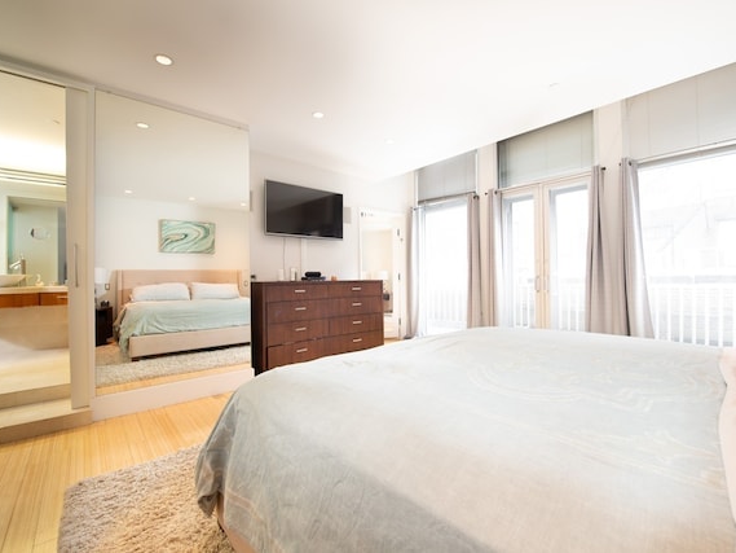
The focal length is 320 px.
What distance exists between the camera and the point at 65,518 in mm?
1515

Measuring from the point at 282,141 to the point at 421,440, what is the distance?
365 cm

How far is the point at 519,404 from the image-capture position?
2.79ft

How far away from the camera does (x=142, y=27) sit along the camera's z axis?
2.01m

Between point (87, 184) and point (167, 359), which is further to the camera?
point (167, 359)

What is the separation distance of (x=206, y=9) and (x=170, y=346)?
2.63m

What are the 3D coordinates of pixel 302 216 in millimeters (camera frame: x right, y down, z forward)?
(-836, -768, 4226)

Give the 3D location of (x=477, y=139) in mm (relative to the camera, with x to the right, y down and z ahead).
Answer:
(1215, -1503, 3487)

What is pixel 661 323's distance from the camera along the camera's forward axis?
9.90 ft

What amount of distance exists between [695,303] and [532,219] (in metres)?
1.77

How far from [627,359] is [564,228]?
9.46 feet

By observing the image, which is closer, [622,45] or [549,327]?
[622,45]

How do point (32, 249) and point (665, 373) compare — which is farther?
point (32, 249)

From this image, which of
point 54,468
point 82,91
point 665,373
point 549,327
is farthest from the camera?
point 549,327

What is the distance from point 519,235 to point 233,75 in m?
3.55

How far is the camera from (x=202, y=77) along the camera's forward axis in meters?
2.49

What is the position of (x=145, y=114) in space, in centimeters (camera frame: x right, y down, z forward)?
(-186, -136, 282)

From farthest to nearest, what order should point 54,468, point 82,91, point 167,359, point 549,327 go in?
point 549,327 → point 167,359 → point 82,91 → point 54,468

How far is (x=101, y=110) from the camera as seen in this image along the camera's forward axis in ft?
8.67

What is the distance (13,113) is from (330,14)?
2768 millimetres

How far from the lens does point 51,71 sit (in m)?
2.45

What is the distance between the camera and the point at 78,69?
2.42 metres

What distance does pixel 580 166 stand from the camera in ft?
11.7
